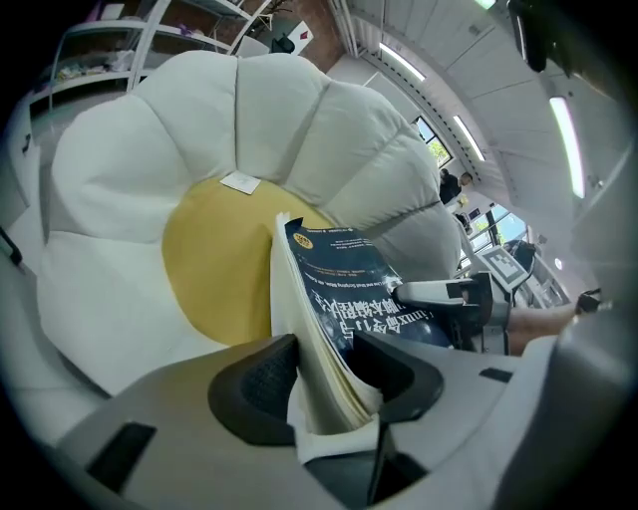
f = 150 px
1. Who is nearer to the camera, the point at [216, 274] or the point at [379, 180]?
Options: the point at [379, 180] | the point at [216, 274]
the point at [216, 274]
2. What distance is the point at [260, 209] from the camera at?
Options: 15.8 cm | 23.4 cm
23.4 cm
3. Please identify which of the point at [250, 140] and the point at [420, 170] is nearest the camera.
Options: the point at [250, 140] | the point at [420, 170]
the point at [250, 140]
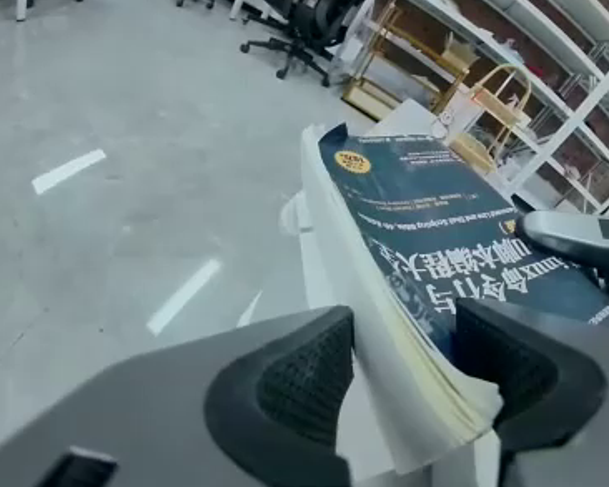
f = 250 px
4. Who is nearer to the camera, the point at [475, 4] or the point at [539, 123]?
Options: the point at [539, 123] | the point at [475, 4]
the point at [475, 4]
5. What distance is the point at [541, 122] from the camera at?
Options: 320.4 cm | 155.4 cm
155.4 cm
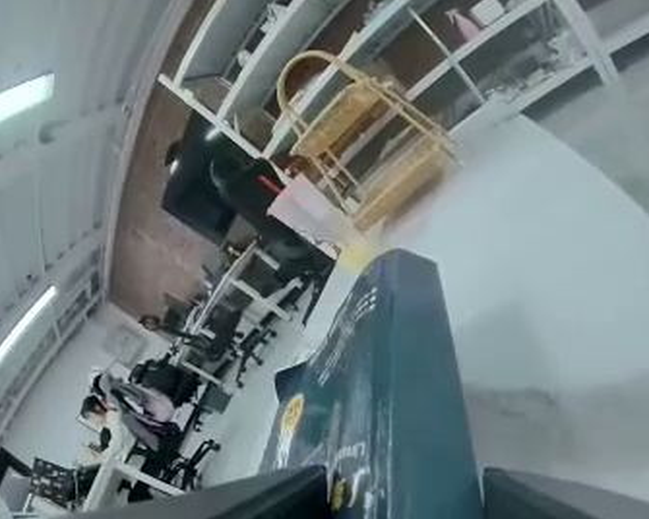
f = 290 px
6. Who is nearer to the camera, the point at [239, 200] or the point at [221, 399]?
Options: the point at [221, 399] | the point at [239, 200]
the point at [239, 200]
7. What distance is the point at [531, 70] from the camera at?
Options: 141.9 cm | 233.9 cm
141.9 cm
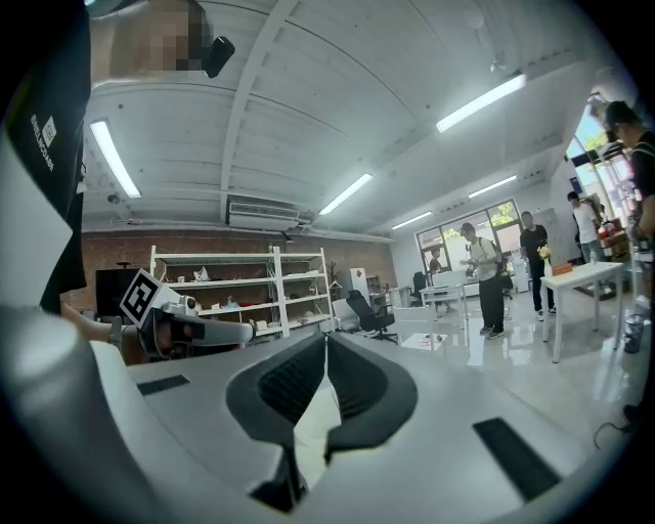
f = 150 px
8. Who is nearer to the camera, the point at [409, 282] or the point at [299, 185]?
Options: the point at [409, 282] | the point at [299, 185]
the point at [299, 185]
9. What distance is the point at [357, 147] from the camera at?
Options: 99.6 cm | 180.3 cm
180.3 cm
